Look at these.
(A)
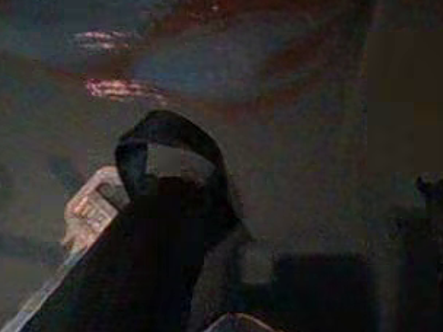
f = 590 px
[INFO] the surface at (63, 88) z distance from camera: 13 cm.
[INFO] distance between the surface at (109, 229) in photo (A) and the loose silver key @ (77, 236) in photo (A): 4 cm.
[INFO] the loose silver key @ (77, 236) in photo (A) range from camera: 12 cm.
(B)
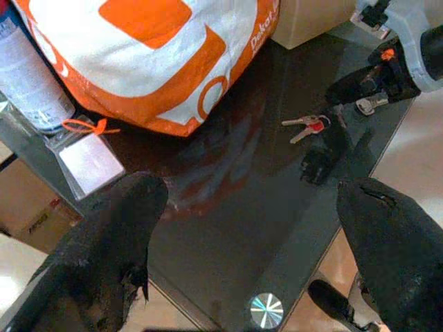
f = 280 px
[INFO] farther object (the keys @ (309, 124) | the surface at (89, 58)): The keys @ (309, 124).
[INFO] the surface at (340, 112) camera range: 37 cm.
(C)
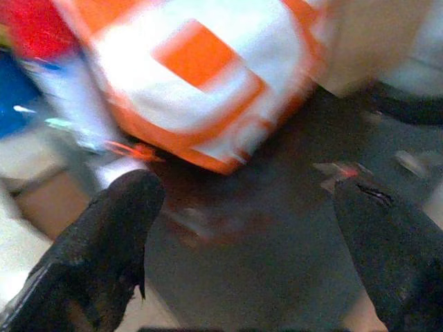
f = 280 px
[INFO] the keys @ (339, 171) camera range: 36 cm.
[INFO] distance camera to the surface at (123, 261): 7 cm.
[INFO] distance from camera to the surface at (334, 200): 10 cm.
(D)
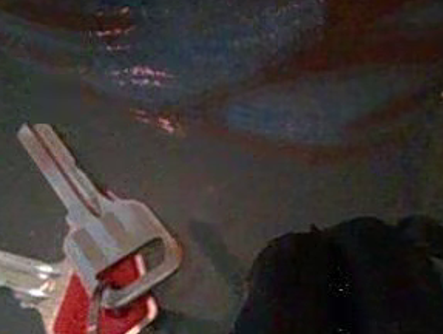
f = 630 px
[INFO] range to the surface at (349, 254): 8 cm.
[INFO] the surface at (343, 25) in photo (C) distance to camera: 37 cm.
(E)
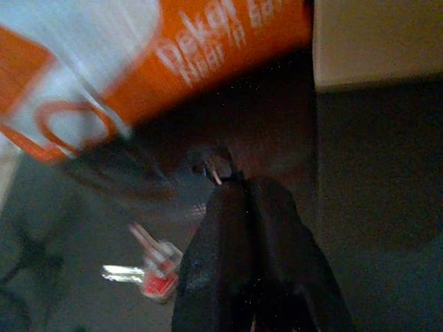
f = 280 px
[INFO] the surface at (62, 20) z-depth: 16 cm.
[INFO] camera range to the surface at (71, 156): 26 cm.
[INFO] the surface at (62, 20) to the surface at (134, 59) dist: 4 cm.
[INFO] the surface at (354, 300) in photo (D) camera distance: 7 cm.
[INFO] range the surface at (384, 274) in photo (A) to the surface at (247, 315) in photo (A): 3 cm.
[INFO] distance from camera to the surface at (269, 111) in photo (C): 34 cm.
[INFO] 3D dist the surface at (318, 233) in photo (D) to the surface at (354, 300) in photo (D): 2 cm.
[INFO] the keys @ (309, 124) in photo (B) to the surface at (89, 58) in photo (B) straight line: 25 cm.
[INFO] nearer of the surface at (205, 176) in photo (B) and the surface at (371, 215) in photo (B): The surface at (371, 215) in photo (B).
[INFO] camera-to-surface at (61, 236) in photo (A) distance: 13 cm.
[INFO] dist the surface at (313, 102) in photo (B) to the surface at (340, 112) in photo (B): 4 cm.
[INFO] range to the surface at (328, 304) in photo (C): 27 cm.
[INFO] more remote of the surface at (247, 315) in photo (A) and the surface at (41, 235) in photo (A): The surface at (41, 235) in photo (A).
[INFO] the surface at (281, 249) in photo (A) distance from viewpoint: 12 cm.
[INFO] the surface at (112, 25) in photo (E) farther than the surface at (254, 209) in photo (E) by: 9 cm.
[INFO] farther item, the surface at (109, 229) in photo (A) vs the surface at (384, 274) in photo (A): The surface at (384, 274) in photo (A).
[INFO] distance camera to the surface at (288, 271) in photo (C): 29 cm.
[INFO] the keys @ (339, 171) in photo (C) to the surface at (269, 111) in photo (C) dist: 12 cm.
